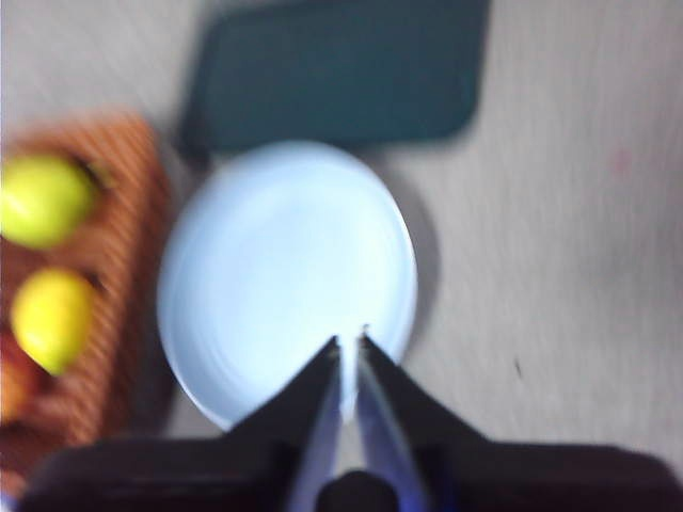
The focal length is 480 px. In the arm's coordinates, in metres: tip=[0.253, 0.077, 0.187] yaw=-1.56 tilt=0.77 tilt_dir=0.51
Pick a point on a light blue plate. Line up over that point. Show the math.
Light blue plate: pixel (290, 255)
Going straight down, the gripper lands at: (477, 386)
Error right in the image ≈ -0.127 m
Error up in the image ≈ 0.090 m
Image right, in the arm's axes = (cos(yaw), sin(yaw)) = (cos(-1.56), sin(-1.56)) = (0.011, -1.000)
Image up, in the arm's axes = (-sin(yaw), cos(yaw)) = (1.000, 0.011)
Move = error right · image right + error up · image up = -0.127 · (0.011, -1.000) + 0.090 · (1.000, 0.011) = (0.089, 0.128) m
Target = tip + move = (0.253, 0.077) + (0.089, 0.128) = (0.342, 0.205) m
Length of the move = √(0.089² + 0.128²) = 0.156 m
Lined up before moving (within 0.02 m)? 0.156 ≥ 0.02, so no
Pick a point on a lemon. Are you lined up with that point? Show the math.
Lemon: pixel (50, 315)
Going straight down, the gripper lands at: (477, 386)
Error right in the image ≈ -0.303 m
Error up in the image ≈ 0.047 m
Image right, in the arm's axes = (cos(yaw), sin(yaw)) = (cos(-1.56), sin(-1.56)) = (0.011, -1.000)
Image up, in the arm's axes = (-sin(yaw), cos(yaw)) = (1.000, 0.011)
Move = error right · image right + error up · image up = -0.303 · (0.011, -1.000) + 0.047 · (1.000, 0.011) = (0.044, 0.304) m
Target = tip + move = (0.253, 0.077) + (0.044, 0.304) = (0.297, 0.381) m
Length of the move = √(0.044² + 0.304²) = 0.307 m
Lined up (within 0.02 m)? 0.307 ≥ 0.02, so no
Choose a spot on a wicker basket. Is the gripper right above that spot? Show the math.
Wicker basket: pixel (96, 250)
Going straight down, the gripper lands at: (477, 386)
Error right in the image ≈ -0.314 m
Error up in the image ≈ 0.110 m
Image right, in the arm's axes = (cos(yaw), sin(yaw)) = (cos(-1.56), sin(-1.56)) = (0.011, -1.000)
Image up, in the arm's axes = (-sin(yaw), cos(yaw)) = (1.000, 0.011)
Move = error right · image right + error up · image up = -0.314 · (0.011, -1.000) + 0.110 · (1.000, 0.011) = (0.107, 0.315) m
Target = tip + move = (0.253, 0.077) + (0.107, 0.315) = (0.360, 0.392) m
Length of the move = √(0.107² + 0.315²) = 0.333 m
Lined up (within 0.02 m)? 0.333 ≥ 0.02, so no
